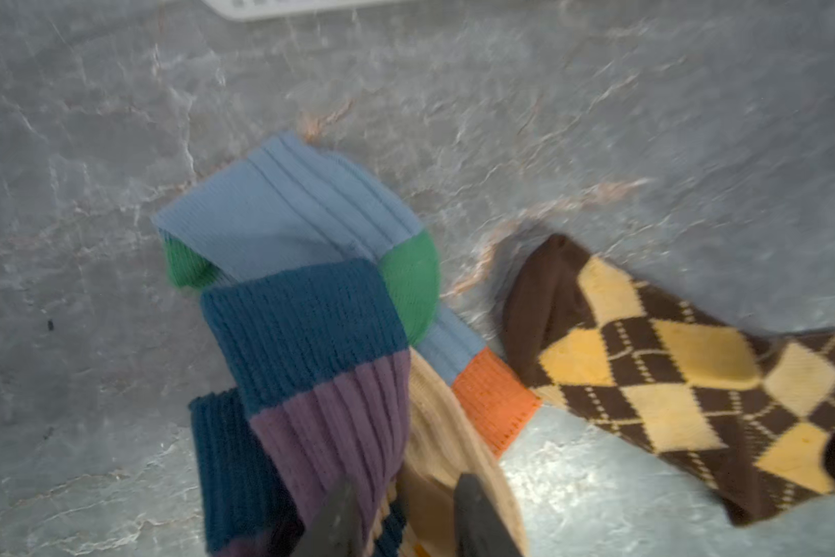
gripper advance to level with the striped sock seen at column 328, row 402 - 0.7 inches
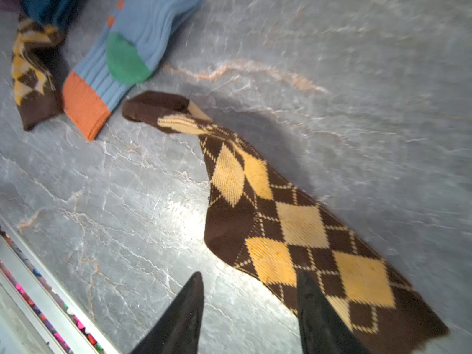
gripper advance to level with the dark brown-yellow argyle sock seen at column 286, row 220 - 2.6 inches
